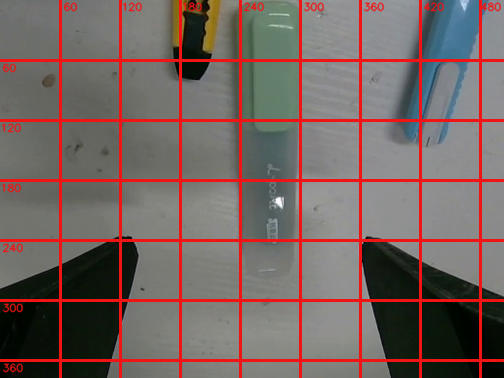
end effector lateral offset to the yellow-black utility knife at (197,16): 1.7 centimetres to the left
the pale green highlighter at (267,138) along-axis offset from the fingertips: 3.2 centimetres
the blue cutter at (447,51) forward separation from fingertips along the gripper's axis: 5.6 centimetres
